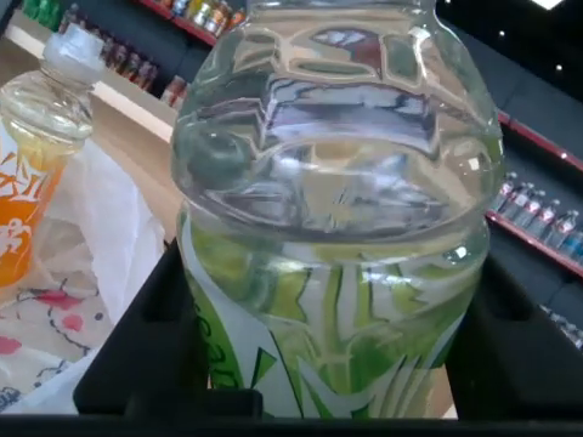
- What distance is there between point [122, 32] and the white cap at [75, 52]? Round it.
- ~197 centimeters
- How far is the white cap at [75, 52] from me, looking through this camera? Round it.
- ~28 centimeters
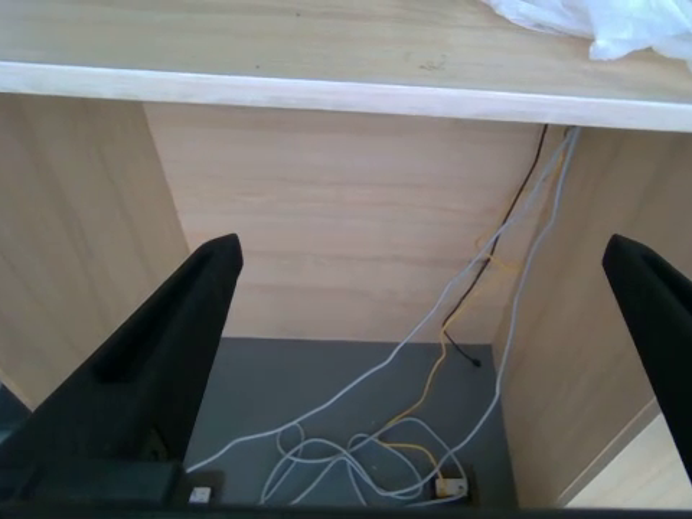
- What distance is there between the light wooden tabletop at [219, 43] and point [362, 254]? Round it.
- ~76 centimeters
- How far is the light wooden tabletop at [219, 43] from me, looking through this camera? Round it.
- ~30 centimeters
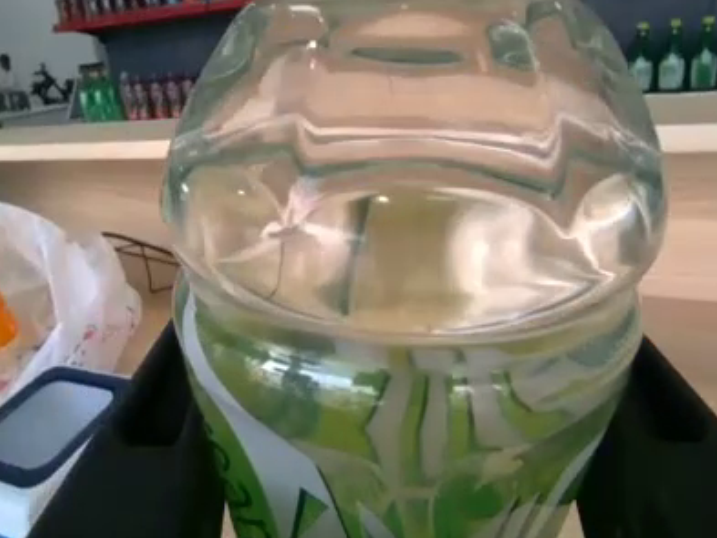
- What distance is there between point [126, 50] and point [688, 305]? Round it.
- ~213 centimeters
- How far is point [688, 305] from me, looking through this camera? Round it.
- ~50 centimeters
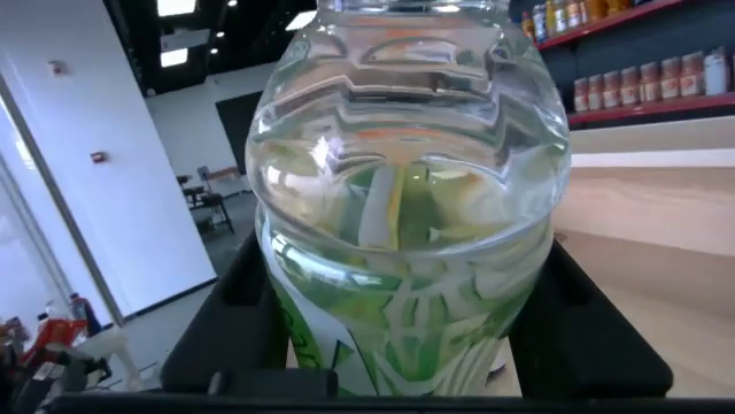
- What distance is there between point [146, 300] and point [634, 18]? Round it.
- ~356 centimeters
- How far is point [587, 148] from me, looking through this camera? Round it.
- ~51 centimeters
